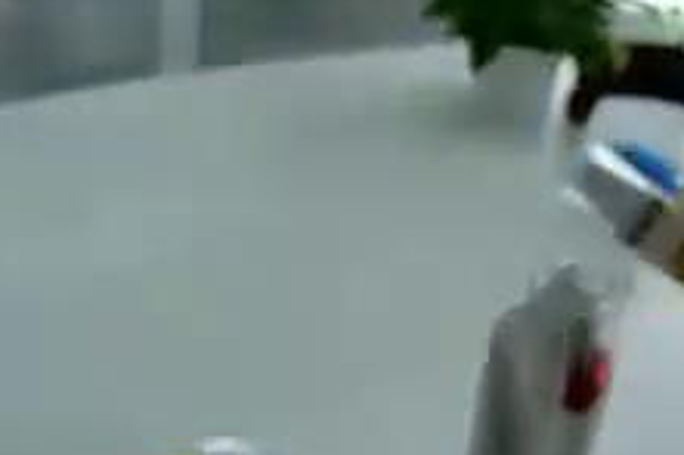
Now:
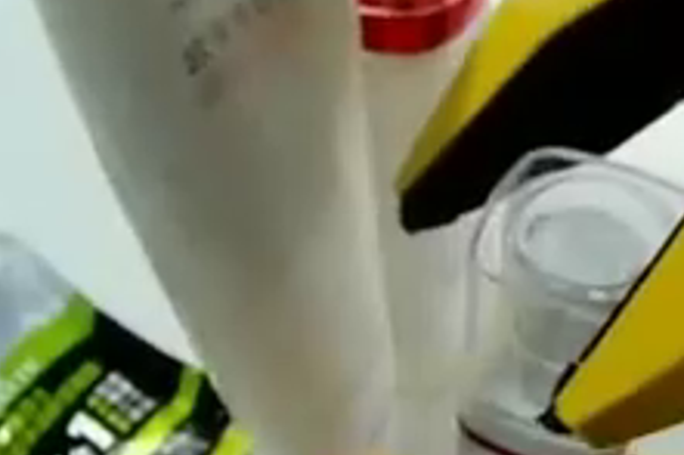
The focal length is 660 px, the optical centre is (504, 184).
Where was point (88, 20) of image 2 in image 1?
[501, 411]
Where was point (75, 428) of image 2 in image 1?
out of view
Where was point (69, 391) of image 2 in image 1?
out of view
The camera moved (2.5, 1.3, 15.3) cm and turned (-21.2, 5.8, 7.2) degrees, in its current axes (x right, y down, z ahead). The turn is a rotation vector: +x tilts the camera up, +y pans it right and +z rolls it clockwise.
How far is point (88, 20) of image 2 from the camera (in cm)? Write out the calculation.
Match in image 1: (501, 411)
Lens distortion: too large to triangulate
Estimated depth ≈ 5.5 cm
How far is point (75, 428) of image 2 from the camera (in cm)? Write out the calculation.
Match in image 1: out of view, so can't triangulate
Estimated depth ≈ 16.4 cm
